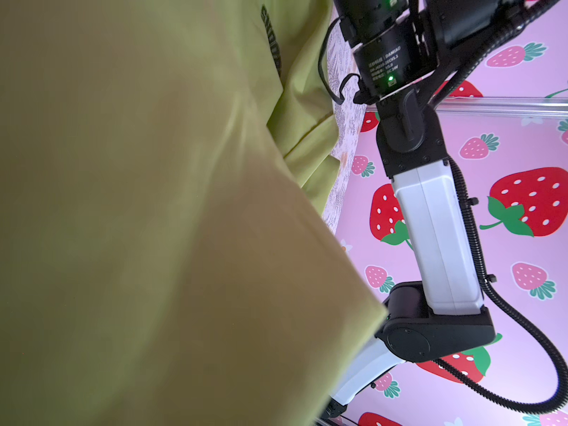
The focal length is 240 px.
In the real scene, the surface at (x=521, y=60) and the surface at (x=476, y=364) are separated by 27.4 in, point to point.
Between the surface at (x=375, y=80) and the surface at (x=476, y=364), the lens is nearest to the surface at (x=375, y=80).
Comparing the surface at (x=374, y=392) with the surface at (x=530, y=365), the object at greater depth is the surface at (x=374, y=392).
